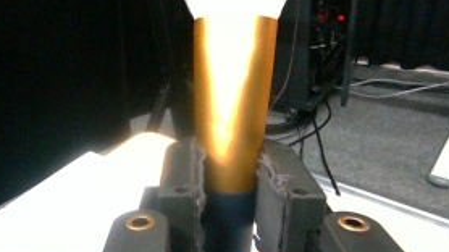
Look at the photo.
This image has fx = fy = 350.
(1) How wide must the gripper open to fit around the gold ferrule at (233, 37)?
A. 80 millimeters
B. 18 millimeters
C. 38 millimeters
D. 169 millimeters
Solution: B
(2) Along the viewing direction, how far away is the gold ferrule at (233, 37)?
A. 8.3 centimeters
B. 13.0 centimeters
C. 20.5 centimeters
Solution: A
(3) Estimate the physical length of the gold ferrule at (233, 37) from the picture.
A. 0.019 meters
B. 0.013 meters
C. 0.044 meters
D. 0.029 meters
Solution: C
